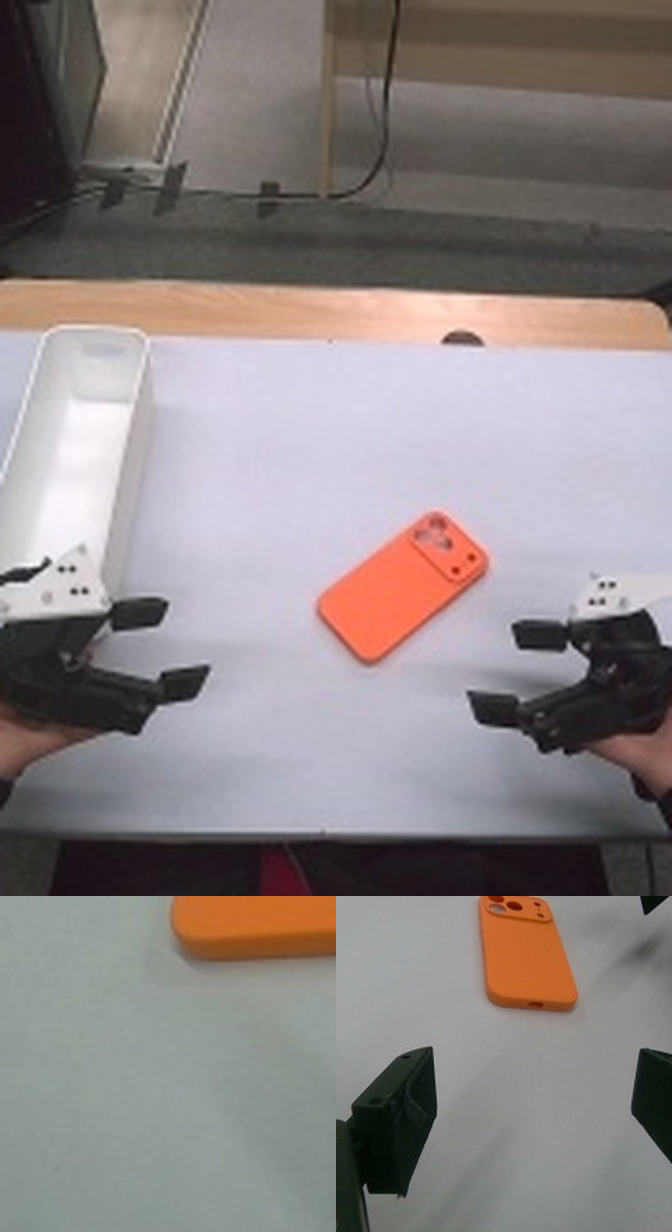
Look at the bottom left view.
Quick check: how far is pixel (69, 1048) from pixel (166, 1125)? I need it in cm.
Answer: 4.7 centimetres
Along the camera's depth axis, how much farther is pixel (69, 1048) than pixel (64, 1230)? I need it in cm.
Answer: 3.1 centimetres
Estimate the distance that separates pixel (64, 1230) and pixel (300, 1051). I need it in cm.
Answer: 8.1 centimetres
